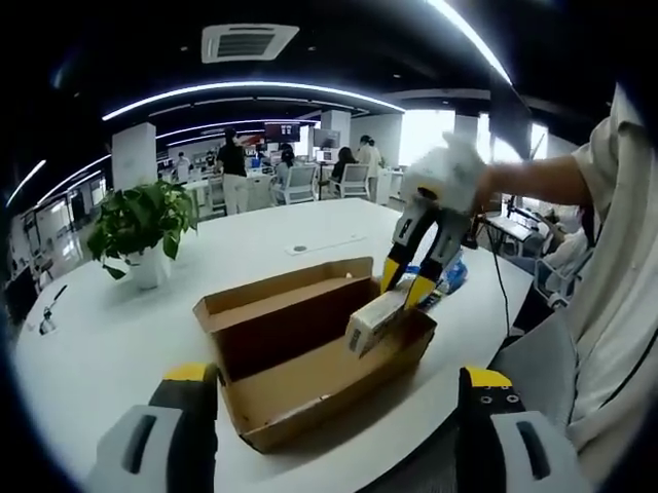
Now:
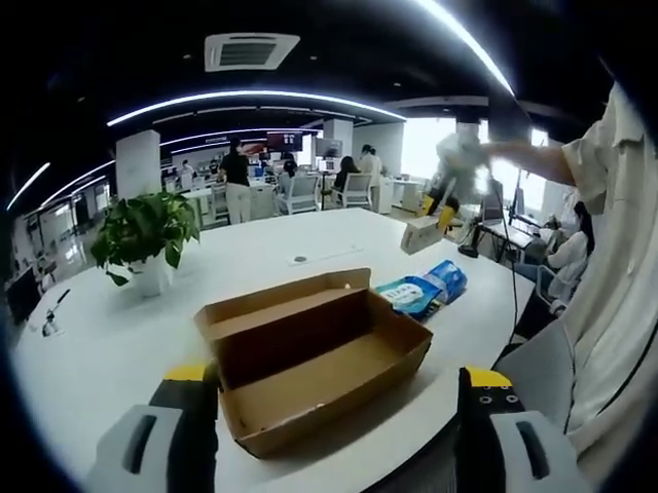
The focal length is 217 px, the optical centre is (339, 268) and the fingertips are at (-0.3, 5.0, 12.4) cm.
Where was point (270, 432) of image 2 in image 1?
[275, 426]
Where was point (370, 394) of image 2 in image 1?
[374, 386]
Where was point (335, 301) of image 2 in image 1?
[337, 290]
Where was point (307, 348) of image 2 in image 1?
[309, 338]
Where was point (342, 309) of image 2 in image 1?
[345, 298]
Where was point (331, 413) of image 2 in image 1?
[334, 406]
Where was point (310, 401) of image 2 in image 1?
[315, 392]
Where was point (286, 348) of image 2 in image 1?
[288, 339]
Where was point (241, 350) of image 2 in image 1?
[241, 342]
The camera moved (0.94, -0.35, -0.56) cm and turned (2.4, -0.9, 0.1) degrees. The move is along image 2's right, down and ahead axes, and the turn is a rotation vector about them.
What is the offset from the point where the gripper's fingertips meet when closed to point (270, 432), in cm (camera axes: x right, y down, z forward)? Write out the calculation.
Same point in image 1: (275, 426)
Lens distortion: too large to triangulate
Depth by eye ≈ 16.8 cm
Right of the camera ≈ -7.1 cm
Down from the camera ≈ 17.0 cm
Offset = (right, down, depth) - fingertips = (-7.1, 17.0, 16.8) - (-0.3, 5.0, 12.4) = (-6.8, 12.0, 4.4) cm
Would the fingertips close on that exact spot? no
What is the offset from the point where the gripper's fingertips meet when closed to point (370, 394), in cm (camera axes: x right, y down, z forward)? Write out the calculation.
Same point in image 1: (374, 386)
Lens distortion: too large to triangulate
Depth by eye ≈ 25.5 cm
Right of the camera ≈ 4.2 cm
Down from the camera ≈ 17.0 cm
Offset = (right, down, depth) - fingertips = (4.2, 17.0, 25.5) - (-0.3, 5.0, 12.4) = (4.5, 12.0, 13.1) cm
Would the fingertips close on that exact spot? no
